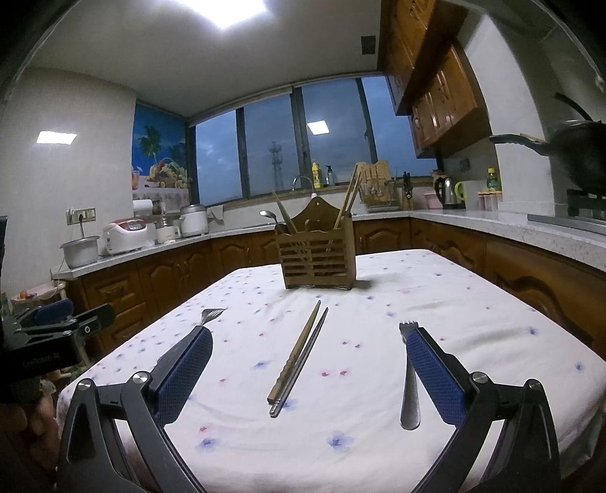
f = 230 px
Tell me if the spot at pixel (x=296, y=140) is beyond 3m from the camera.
No
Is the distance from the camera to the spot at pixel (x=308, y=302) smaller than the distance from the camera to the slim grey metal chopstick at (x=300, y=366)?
No
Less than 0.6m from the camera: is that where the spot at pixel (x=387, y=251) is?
No
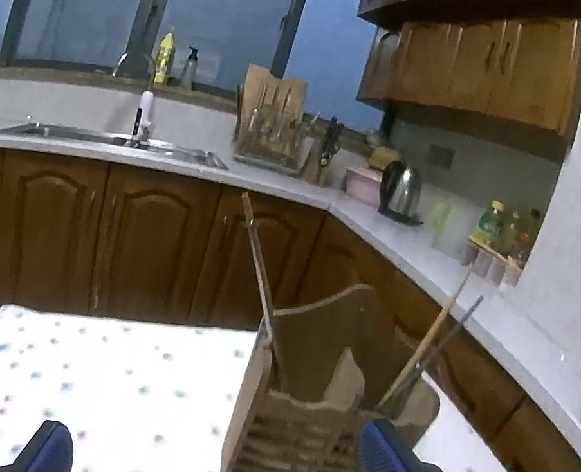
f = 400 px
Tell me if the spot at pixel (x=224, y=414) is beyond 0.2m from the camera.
Yes
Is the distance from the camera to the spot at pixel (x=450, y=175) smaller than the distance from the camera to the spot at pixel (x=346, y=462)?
No
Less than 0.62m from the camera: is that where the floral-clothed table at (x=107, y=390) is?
Yes
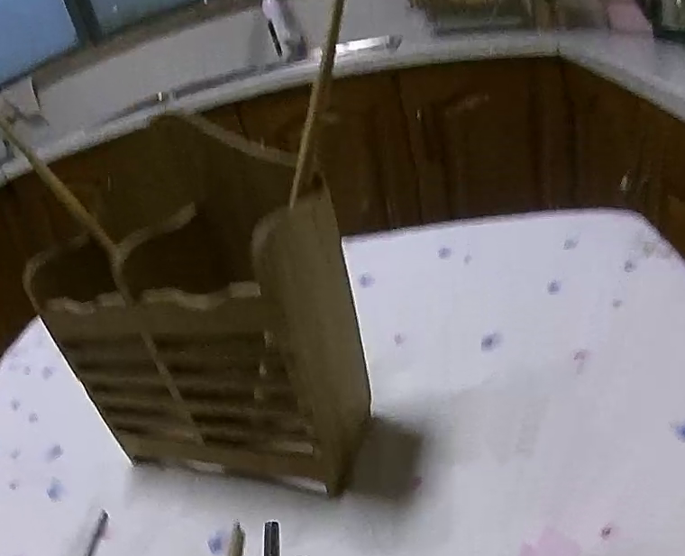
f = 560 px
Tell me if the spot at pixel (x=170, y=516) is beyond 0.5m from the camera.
No
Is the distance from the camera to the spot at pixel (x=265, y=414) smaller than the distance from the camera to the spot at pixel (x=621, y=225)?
Yes
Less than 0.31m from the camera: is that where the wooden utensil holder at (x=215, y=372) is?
Yes
